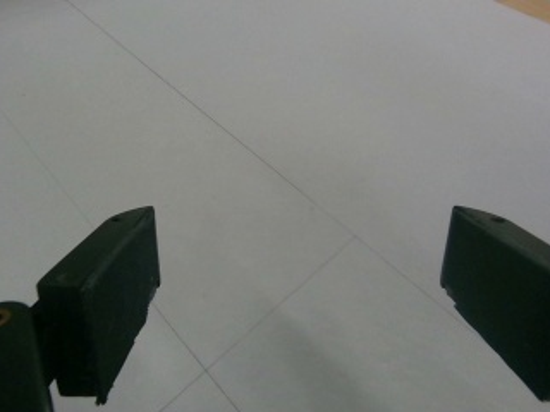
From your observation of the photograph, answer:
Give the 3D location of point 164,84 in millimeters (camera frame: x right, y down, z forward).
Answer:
(-74, -81, 248)

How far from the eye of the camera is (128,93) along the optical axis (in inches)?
9.44

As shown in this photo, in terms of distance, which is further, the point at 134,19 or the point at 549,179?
the point at 134,19

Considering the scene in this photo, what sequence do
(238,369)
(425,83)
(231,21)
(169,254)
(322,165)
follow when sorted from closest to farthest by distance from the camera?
(238,369)
(169,254)
(322,165)
(425,83)
(231,21)

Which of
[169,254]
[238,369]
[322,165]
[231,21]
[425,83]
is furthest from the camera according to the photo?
[231,21]

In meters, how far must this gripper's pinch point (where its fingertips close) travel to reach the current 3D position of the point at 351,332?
0.074

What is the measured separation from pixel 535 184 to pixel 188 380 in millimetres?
214

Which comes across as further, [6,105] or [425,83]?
[425,83]

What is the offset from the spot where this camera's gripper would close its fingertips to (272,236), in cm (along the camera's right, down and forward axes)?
(-0.7, 0.9, 7.4)

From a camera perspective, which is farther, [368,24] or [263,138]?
[368,24]

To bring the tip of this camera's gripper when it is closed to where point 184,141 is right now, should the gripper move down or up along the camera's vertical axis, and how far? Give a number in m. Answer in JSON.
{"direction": "up", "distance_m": 0.044}

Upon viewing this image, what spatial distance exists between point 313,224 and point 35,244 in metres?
0.135

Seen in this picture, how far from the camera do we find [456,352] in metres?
0.159

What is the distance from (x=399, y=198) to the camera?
0.206m

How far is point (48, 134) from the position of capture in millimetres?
214

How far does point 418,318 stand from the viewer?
0.549 ft

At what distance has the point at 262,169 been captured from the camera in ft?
0.694

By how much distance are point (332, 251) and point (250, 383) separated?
7.2cm

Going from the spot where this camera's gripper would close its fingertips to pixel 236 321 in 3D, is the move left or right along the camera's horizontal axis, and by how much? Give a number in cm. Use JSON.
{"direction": "left", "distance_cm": 2.3}

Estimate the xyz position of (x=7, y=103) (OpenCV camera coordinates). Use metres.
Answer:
(-0.166, -0.064, 0.226)

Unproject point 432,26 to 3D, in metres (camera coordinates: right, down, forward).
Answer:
(0.132, -0.151, 0.316)

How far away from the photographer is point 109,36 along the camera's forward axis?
0.275 m

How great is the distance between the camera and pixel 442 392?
0.150m

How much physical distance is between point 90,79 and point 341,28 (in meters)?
0.197

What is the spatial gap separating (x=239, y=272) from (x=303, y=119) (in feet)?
0.368

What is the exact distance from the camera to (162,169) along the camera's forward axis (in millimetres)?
206

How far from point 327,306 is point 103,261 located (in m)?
0.119
